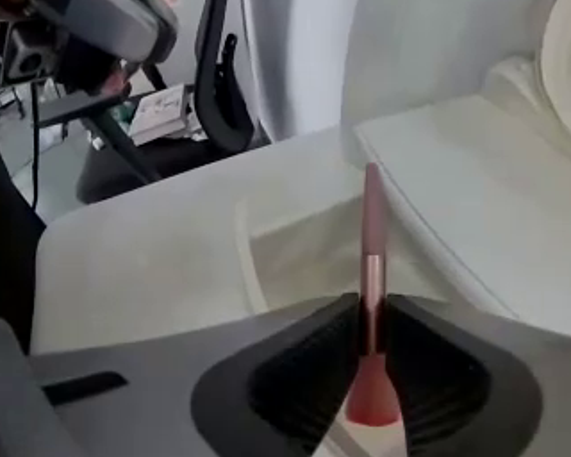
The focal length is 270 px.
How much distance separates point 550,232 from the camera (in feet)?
0.302

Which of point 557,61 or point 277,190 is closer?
point 557,61

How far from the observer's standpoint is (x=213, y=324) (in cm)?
19.5

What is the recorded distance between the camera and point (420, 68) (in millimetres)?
160

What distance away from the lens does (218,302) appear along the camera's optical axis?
0.667 feet

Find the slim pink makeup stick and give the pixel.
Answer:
(370, 229)

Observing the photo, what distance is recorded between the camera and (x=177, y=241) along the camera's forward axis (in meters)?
0.239

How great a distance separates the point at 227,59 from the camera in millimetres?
777

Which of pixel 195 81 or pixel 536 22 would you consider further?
pixel 195 81

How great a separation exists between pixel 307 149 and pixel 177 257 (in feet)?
0.542

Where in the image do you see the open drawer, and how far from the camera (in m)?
[277, 241], 0.157 m

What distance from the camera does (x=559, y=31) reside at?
0.077 meters

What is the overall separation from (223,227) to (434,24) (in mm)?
234

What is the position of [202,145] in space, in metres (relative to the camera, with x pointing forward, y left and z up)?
(0.836, 0.265, 0.246)

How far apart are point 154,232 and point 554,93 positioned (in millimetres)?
331

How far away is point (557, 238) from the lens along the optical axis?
0.090 metres

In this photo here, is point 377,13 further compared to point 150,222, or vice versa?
point 150,222

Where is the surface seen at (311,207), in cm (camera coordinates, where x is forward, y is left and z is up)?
(15.4, -1.4, 1.1)

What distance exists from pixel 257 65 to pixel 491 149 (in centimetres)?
118.2
